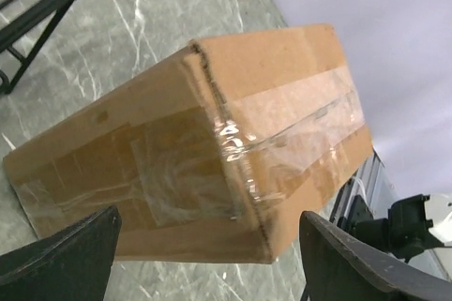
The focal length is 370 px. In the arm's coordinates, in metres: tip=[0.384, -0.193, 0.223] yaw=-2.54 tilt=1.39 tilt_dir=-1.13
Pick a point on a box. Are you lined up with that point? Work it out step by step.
Box: at (234, 138)
Spot straight below the gripper: (35, 277)
Offset right in the picture ≈ 0.002 m
Offset up in the picture ≈ 0.034 m
Picture right, in the arm's axes = (cos(yaw), sin(yaw)) = (cos(-2.54), sin(-2.54)) = (-0.824, -0.566)
Picture up, in the arm's axes = (-sin(yaw), cos(yaw)) = (0.566, -0.824)
Move = offset right × picture right + offset up × picture up = 0.002 × (-0.824, -0.566) + 0.034 × (0.566, -0.824) = (0.018, -0.029) m
Goal = tip + move = (0.384, -0.193) + (0.018, -0.029) = (0.402, -0.222) m
Length of the move = √(0.018² + (-0.029)²) = 0.034 m
Lined up (within 0.02 m)? 0.034 ≥ 0.02, so no
